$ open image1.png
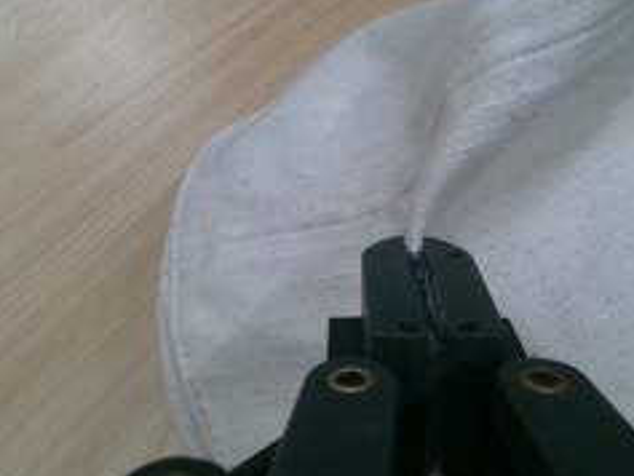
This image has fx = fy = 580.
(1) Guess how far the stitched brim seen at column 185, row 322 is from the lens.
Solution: Around 162 mm.
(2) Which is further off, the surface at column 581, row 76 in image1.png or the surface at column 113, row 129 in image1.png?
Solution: The surface at column 113, row 129 in image1.png.
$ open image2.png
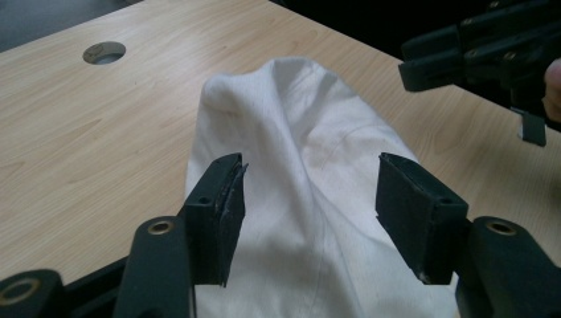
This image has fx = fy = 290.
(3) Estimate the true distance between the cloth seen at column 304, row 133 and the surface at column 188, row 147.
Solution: Around 111 mm.
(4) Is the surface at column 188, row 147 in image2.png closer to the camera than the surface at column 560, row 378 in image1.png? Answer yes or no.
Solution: No.
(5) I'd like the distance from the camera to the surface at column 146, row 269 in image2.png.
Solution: Around 54 mm.
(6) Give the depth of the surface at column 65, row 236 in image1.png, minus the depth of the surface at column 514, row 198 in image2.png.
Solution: -68 mm.
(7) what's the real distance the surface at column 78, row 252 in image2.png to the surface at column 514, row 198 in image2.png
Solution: Around 357 mm.
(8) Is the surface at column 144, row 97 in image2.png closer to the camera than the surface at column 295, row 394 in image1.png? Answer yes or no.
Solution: No.
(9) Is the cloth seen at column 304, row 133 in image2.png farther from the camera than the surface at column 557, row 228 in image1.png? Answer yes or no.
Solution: Yes.
